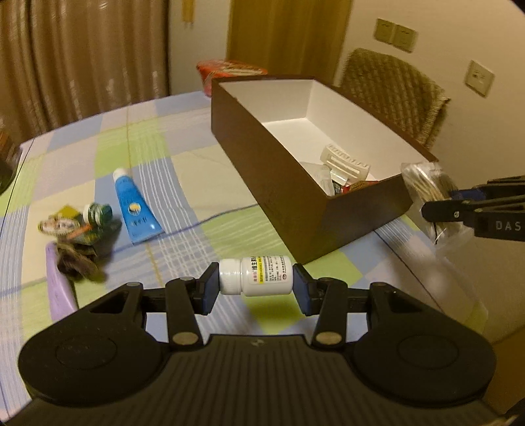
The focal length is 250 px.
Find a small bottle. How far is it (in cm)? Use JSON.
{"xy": [256, 275], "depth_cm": 13.3}
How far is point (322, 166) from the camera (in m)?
0.378
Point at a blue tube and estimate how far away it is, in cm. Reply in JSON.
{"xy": [143, 226], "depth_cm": 28.8}
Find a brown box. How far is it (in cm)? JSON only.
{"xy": [303, 110], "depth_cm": 53.4}
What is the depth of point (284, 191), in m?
0.267
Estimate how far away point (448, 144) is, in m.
0.587
